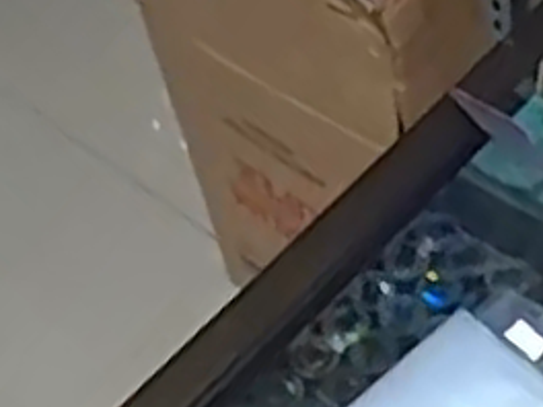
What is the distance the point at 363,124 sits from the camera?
3.863 ft

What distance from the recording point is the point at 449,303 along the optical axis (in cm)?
125.6

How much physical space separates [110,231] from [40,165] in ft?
0.527

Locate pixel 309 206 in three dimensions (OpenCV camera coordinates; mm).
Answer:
(41, 3, 1391)

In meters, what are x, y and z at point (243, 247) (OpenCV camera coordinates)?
(-0.034, 0.055, 1.662)

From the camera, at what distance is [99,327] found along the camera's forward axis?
2367 millimetres

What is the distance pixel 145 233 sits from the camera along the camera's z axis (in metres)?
2.192

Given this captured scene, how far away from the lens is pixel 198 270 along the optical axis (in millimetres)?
2183

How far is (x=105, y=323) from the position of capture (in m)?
2.356

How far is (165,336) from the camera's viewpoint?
89.31 inches

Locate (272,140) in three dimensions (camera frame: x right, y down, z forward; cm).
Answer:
(0.1, -6.4, 133.5)

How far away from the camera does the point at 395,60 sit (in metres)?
1.082

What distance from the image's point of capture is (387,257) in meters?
1.263

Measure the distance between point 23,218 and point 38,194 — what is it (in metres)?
0.059

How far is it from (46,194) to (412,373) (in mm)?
1732

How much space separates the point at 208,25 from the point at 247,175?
0.254 metres
